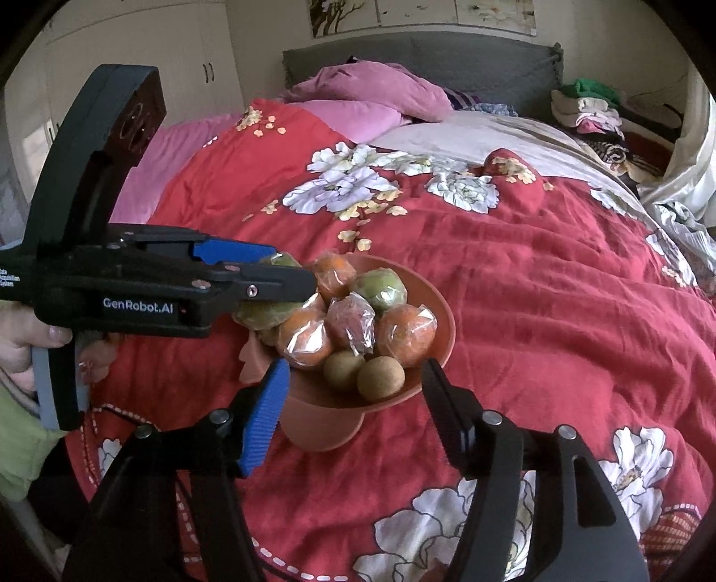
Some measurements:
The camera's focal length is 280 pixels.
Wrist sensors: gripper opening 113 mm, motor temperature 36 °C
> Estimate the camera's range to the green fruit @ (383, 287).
182mm
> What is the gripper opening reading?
113 mm
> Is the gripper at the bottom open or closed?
The gripper at the bottom is open.
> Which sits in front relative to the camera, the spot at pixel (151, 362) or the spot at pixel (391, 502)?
The spot at pixel (391, 502)
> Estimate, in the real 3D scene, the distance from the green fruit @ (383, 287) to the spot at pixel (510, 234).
158mm
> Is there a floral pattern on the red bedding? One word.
Yes
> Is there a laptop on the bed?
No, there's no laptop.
